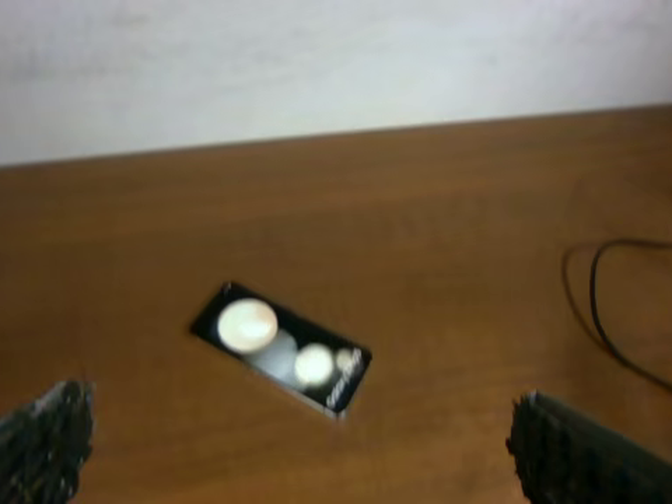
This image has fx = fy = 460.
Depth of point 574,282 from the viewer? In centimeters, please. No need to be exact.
51 cm

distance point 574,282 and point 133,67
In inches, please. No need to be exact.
22 in

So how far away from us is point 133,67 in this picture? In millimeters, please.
505 mm

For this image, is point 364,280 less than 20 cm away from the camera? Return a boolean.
false

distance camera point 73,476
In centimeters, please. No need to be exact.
9 cm

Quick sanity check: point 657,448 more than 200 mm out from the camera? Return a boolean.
true

